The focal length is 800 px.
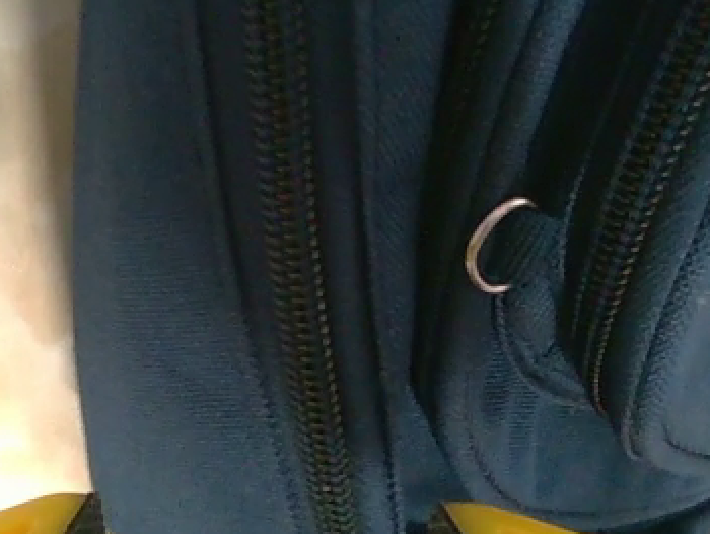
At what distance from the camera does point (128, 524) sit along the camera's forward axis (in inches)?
5.70

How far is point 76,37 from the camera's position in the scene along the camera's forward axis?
140 millimetres

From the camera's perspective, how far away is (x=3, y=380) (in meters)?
0.157

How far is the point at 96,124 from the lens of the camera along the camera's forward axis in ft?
0.348

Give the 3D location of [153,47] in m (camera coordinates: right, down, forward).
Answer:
(-0.024, -0.026, 0.093)

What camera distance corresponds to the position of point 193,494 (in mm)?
128

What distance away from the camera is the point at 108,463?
0.138 meters

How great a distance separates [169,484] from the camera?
13.0cm

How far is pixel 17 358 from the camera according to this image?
15.8cm

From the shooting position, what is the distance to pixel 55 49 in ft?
0.452
